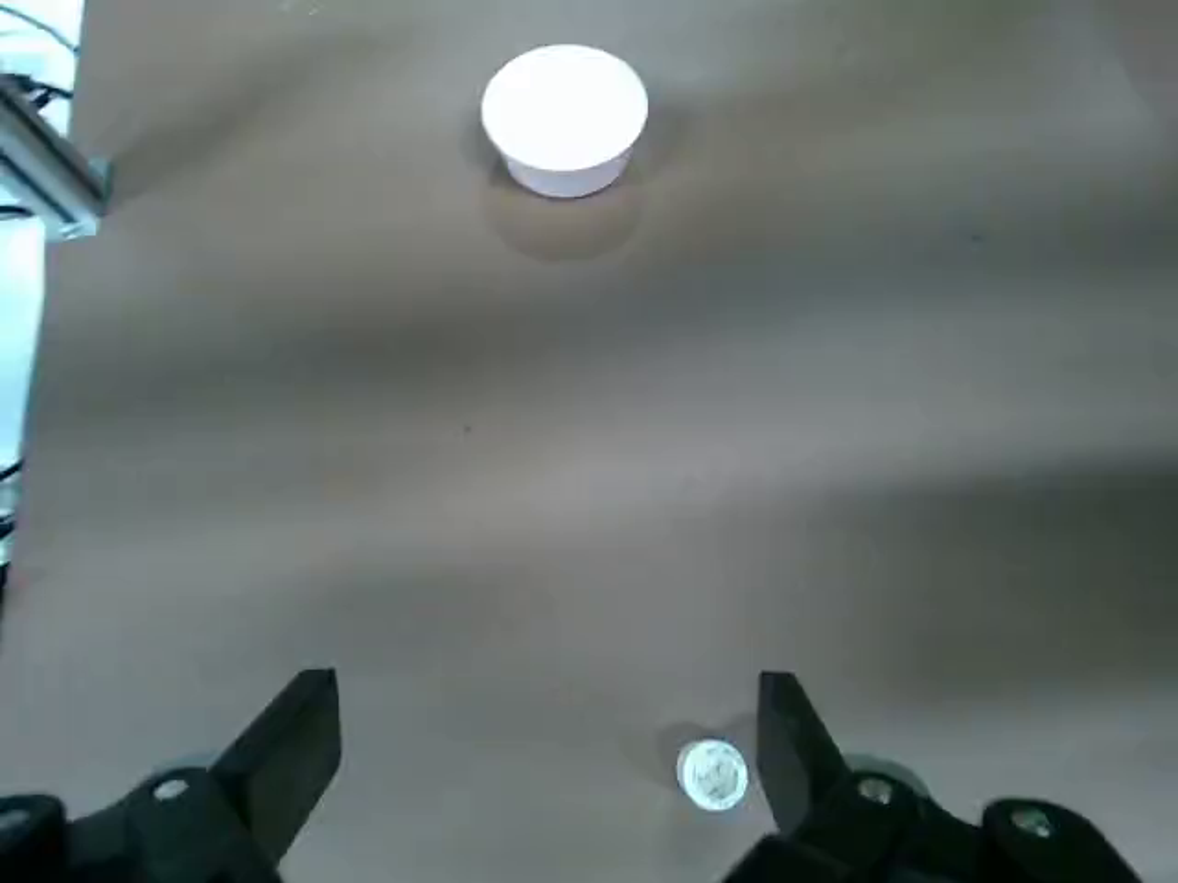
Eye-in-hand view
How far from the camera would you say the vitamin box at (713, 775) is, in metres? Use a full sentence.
The vitamin box at (713, 775) appears at a camera distance of 0.369 metres.
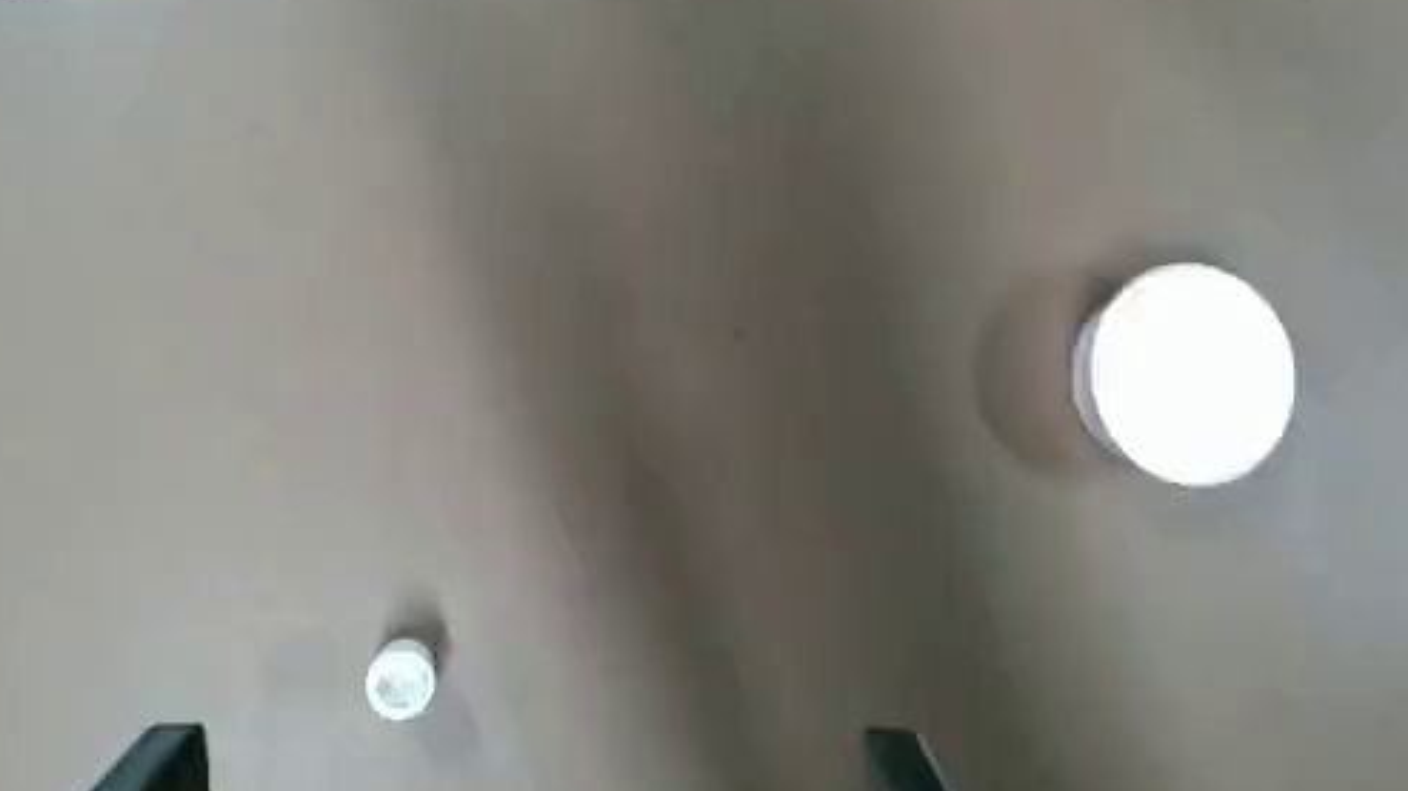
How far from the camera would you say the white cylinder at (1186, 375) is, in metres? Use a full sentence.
The white cylinder at (1186, 375) appears at a camera distance of 0.604 metres.
